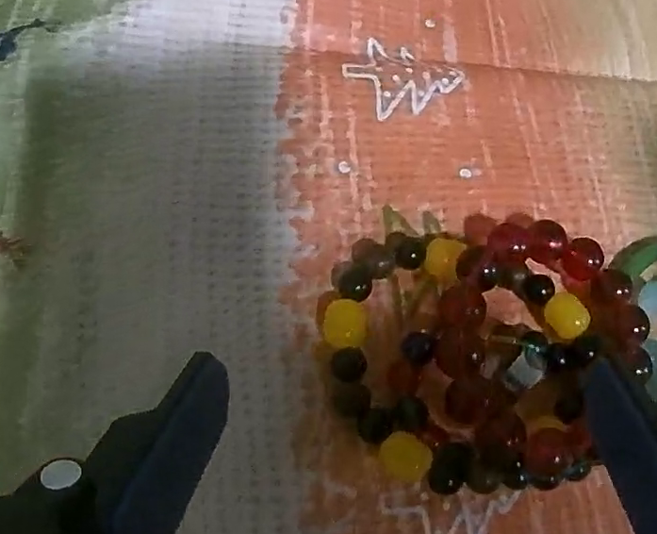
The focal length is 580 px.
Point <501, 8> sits 20.7cm from the camera.
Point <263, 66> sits 18.8cm from the camera.
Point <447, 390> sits 15.2cm from the camera.
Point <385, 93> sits 18.8cm from the camera.
